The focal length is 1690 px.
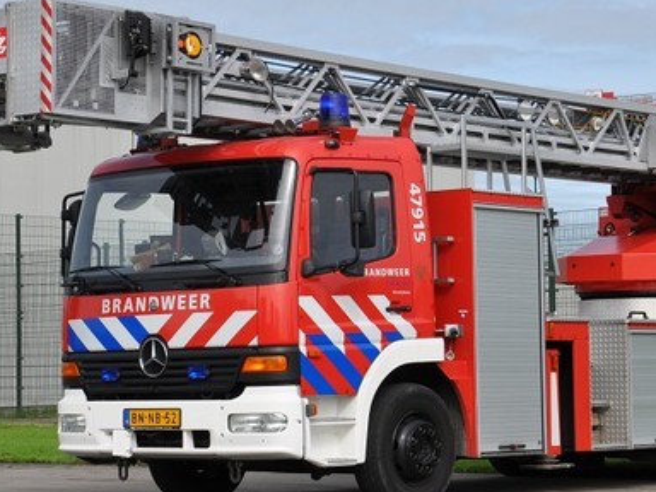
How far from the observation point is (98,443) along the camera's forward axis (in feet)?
41.1

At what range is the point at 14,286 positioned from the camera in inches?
1149

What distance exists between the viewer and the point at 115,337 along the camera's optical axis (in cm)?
1251

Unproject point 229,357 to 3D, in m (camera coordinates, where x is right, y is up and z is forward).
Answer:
(-0.69, -0.79, 11.91)

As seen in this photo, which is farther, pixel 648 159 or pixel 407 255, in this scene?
pixel 648 159

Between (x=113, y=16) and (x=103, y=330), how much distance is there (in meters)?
2.32

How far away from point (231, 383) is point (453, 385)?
1.94 m

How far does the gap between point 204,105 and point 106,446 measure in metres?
2.64

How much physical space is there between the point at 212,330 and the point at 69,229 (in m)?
1.91

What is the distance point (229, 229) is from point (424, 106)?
2745mm

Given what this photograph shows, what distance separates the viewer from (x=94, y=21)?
1214cm

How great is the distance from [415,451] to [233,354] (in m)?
1.61

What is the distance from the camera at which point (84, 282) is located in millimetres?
12821

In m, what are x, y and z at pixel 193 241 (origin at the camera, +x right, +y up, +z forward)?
(-0.97, 0.03, 12.29)

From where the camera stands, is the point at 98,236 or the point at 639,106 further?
the point at 639,106

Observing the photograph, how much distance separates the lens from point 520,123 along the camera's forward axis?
584 inches

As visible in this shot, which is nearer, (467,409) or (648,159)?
(467,409)

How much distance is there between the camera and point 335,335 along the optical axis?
12079 millimetres

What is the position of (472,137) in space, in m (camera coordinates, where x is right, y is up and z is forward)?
(1.23, 0.93, 14.40)

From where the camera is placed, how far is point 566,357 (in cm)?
1406

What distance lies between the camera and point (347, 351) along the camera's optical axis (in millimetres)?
12131
